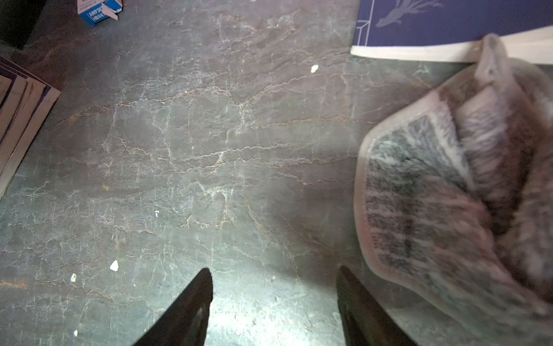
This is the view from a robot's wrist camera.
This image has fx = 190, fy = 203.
Prompt: What's the forward offset of the dark blue book at <402, 29> from the fingertips along the tool axis (cm)?
Response: 10.8 cm

Prompt: Which way is the dark blue book at <402, 29>, left or right of the gripper jaws?
Response: Right

Prompt: wrist view, how much up or down to line the jaws with the dark blue book at <402, 29> (cm)?
Response: 11.1 cm up

